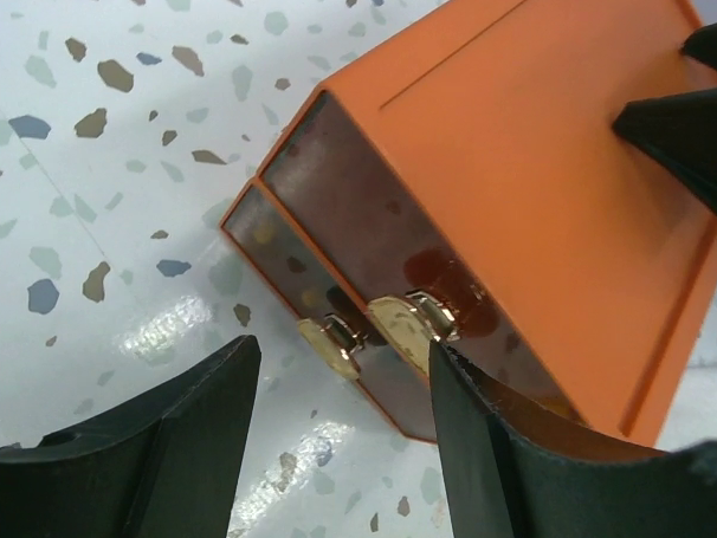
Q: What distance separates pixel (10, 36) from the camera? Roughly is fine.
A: 22 centimeters
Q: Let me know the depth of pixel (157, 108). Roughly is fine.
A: 25 centimeters
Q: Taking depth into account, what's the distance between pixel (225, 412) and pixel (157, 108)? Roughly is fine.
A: 20 centimeters
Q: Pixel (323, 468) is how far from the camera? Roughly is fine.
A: 25 centimeters
